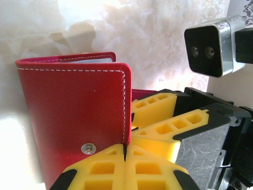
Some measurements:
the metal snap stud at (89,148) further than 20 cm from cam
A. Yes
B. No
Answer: B
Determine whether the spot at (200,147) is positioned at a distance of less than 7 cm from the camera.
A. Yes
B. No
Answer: B
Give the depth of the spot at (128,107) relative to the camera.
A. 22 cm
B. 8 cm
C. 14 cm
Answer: B
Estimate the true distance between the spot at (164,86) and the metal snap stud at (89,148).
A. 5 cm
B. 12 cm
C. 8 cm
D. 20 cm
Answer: D
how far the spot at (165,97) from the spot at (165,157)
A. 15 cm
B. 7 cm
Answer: B
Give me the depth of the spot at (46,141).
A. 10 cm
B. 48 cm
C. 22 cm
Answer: A
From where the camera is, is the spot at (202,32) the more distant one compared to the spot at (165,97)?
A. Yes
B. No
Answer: B
